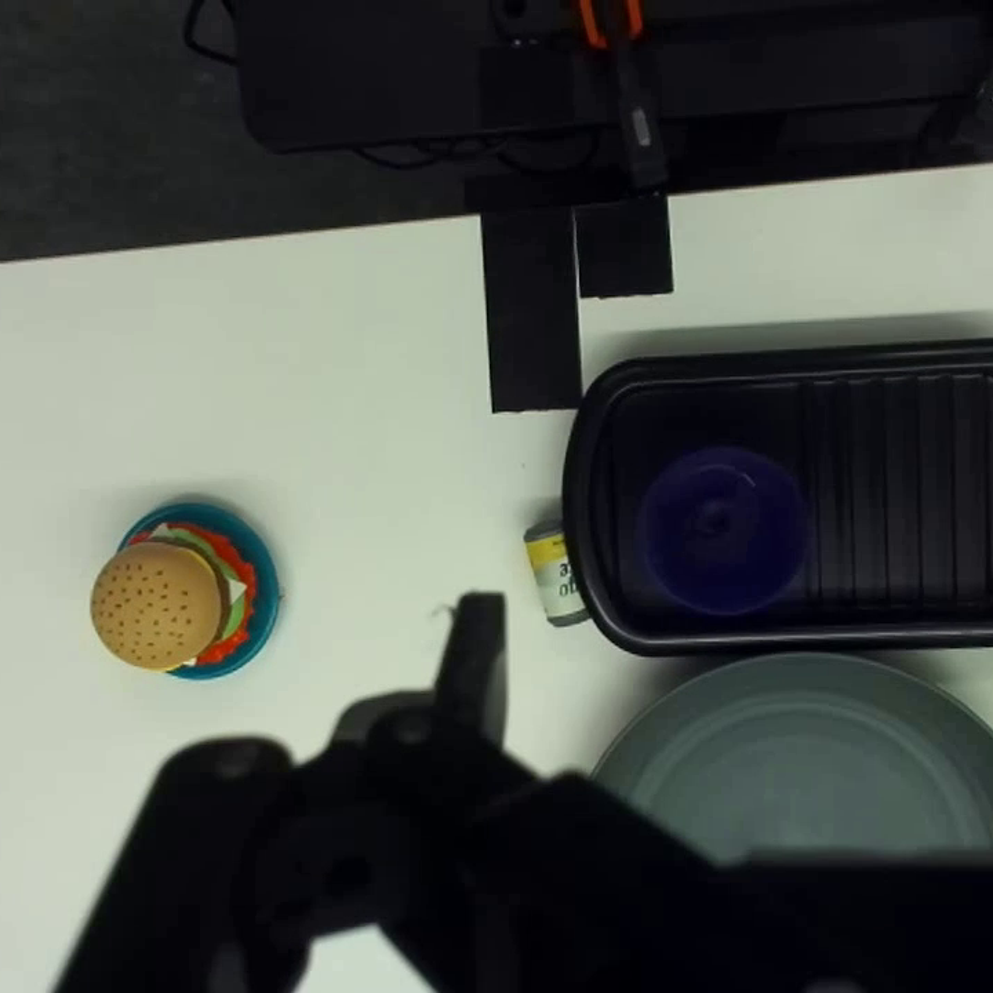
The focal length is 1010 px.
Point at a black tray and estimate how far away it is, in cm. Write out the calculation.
Pixel: (921, 432)
Endpoints: (816, 351), (831, 645)
Span in the image = √((831 − 816)² + (645 − 351)²) = 294 px
Physical span ≈ 15.2 cm
Depth = focal length × physical span / span in the image = 1010 × 15.2 / 294 = 52.2 cm
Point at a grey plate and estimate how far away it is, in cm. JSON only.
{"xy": [804, 753], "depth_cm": 54.9}
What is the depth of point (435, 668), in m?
0.580
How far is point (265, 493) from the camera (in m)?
0.580
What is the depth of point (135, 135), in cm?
141.4
